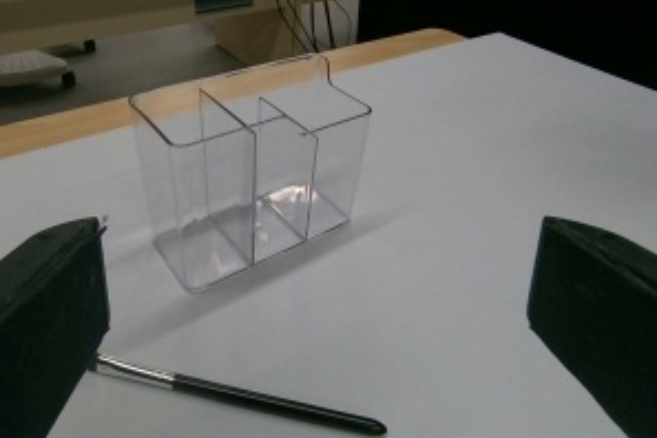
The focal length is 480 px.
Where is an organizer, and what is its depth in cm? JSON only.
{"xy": [248, 136], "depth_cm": 23.6}
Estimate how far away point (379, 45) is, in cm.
66.4
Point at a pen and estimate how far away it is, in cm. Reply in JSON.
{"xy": [107, 366], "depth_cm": 24.0}
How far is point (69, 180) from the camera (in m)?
0.36
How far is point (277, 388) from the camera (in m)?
0.23
